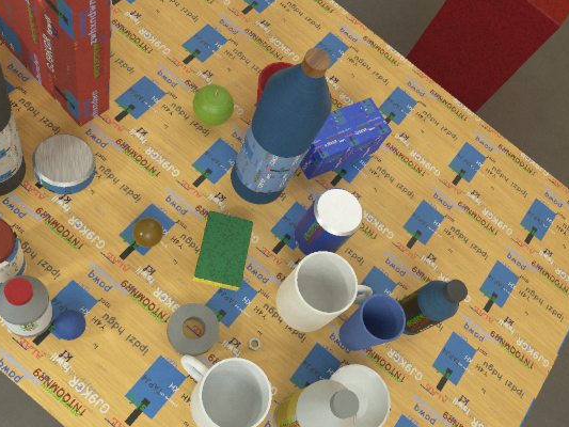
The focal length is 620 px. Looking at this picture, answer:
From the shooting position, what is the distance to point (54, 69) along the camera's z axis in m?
0.869

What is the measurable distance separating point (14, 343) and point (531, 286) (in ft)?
2.619

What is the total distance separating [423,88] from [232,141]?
388 mm

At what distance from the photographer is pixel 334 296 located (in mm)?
921

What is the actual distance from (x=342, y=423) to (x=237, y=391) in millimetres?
193

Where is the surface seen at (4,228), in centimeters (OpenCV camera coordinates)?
(-33.5, 1.9, 74.3)

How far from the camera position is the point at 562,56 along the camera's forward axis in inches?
100.22

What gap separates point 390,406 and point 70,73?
629 millimetres

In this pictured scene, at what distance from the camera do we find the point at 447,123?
3.712 feet

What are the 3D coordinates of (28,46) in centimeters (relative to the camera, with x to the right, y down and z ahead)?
(-36.6, -23.8, 89.0)

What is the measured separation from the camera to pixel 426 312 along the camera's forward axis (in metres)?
0.859

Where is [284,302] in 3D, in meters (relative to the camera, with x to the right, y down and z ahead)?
(0.000, 0.125, 0.873)

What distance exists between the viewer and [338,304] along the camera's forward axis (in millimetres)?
896

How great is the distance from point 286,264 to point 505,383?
1.263 ft

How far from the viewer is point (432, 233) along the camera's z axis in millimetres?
1030

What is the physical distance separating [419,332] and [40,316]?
53.3 cm

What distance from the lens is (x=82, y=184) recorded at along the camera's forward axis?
0.883m

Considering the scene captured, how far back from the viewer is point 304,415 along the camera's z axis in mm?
718
